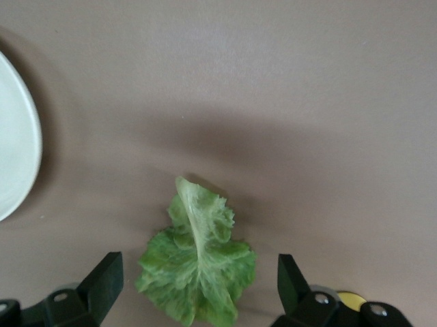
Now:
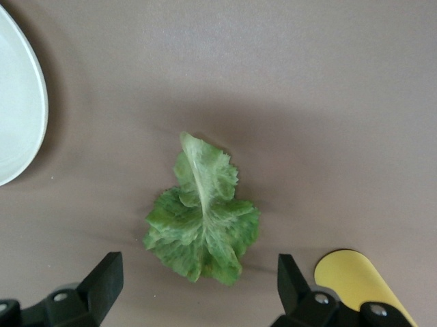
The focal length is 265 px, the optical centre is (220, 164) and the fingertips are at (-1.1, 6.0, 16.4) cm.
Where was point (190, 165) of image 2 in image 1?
[186, 209]
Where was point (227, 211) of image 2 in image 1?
[222, 254]
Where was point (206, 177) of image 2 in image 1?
[201, 221]
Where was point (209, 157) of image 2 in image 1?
[205, 201]
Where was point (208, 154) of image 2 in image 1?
[204, 198]
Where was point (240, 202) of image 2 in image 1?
[236, 244]
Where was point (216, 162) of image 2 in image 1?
[212, 206]
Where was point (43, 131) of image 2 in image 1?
[35, 171]
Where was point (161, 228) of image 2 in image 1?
[154, 271]
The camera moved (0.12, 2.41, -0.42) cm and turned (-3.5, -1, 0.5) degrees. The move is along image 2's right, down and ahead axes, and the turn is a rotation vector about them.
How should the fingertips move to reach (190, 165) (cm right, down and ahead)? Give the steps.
In image 1: (186, 209)
Lens distortion: small
Without the rotation = (186, 209) rotated by (3.5, 1, -0.5) degrees = (191, 193)
Parallax in y = 193 - 165 = 28 px
Pixels from centre = 193 - 164 = 29 px
Depth = (focal length * move down - pixels from centre * move ahead) / parallax = (265 * 2.41 - 29 * (-0.42)) / 28 = (638.65 - (-12.18)) / 28 = 650.83 / 28 = 23.2 cm
Right of the camera = (x - centre x) * depth / focal length = (190 - 220) * 23.2 / 265 = -2.6 cm
Down from the camera = (y - centre y) * depth / focal length = (165 - 164) * 23.2 / 265 = 0.1 cm
From the fingertips = (right, down, depth) - fingertips = (-2.6, 0.1, 23.2) - (-1.1, 6.0, 16.4) = (-1.5, -5.9, 6.8) cm
Between the fingers? no
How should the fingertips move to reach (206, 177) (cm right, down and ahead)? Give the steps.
In image 1: (201, 221)
Lens distortion: small
Without the rotation = (201, 221) rotated by (3.5, 1, -0.5) degrees = (206, 204)
Parallax in y = 204 - 177 = 27 px
Pixels from centre = 204 - 164 = 40 px
Depth = (focal length * move down - pixels from centre * move ahead) / parallax = (265 * 2.41 - 40 * (-0.42)) / 27 = (638.65 - (-16.8)) / 27 = 655.45 / 27 = 24.3 cm
Right of the camera = (x - centre x) * depth / focal length = (206 - 220) * 24.3 / 265 = -1.3 cm
Down from the camera = (y - centre y) * depth / focal length = (177 - 164) * 24.3 / 265 = 1.2 cm
From the fingertips = (right, down, depth) - fingertips = (-1.3, 1.2, 24.3) - (-1.1, 6.0, 16.4) = (-0.2, -4.8, 7.9) cm
Between the fingers? no
